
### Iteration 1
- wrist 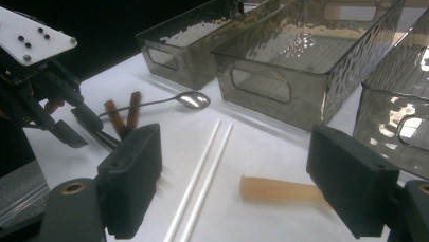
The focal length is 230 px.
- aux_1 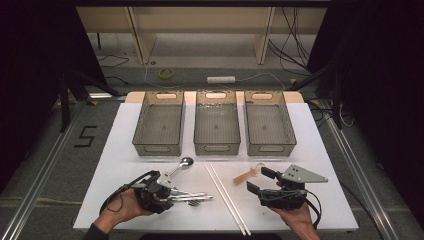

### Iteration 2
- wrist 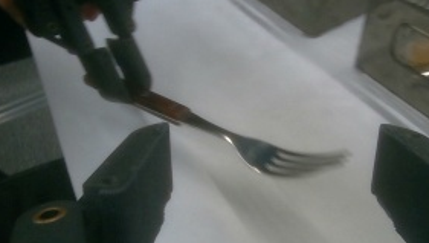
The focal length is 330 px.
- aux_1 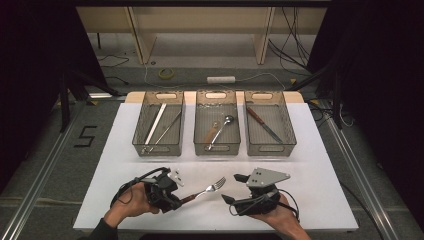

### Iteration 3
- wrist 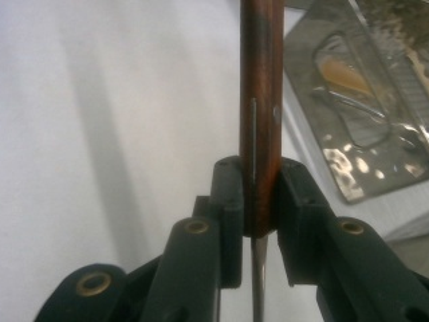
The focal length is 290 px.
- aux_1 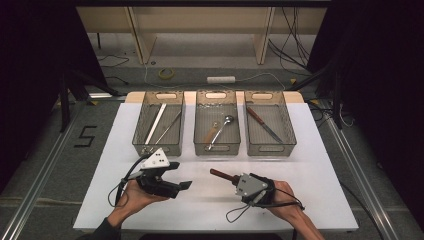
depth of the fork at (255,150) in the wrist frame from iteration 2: 19.0 cm
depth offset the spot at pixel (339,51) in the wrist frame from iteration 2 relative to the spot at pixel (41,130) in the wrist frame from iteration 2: -89.0 cm
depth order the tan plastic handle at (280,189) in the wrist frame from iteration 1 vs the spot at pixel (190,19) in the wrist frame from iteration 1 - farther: the spot at pixel (190,19) in the wrist frame from iteration 1
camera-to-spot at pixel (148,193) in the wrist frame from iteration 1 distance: 8.2 cm
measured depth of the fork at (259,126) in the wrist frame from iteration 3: 8.9 cm
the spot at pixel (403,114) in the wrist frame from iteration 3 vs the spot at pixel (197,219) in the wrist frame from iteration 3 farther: the spot at pixel (403,114) in the wrist frame from iteration 3
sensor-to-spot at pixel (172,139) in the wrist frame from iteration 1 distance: 30.1 cm
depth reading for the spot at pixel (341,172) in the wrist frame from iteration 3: 21.6 cm
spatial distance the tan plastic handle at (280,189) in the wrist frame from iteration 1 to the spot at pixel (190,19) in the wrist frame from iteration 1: 42.4 cm
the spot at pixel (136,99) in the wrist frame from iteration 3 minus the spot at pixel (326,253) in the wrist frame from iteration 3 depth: 11.1 cm
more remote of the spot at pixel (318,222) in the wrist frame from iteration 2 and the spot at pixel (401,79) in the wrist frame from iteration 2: the spot at pixel (401,79) in the wrist frame from iteration 2
